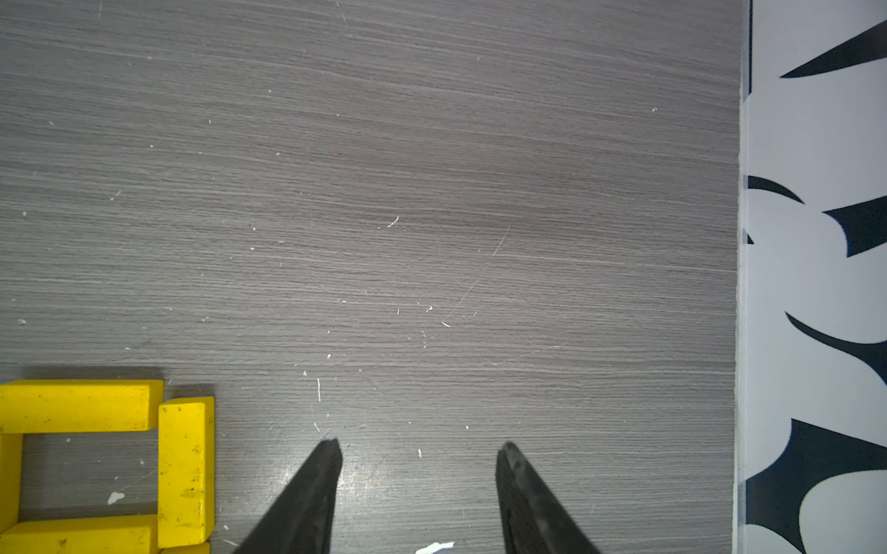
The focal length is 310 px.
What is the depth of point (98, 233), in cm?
22.8
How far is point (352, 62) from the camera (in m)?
0.26
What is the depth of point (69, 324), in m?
0.22
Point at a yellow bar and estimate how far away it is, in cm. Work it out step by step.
Position in the image: (124, 397)
Edges: (81, 380), (81, 431)
Span in pixels = 431 − 380 = 51 px
True span ≈ 3.3 cm
Distance = focal length × true span ÷ span in pixels = 310 × 3.3 ÷ 51 = 20.1 cm
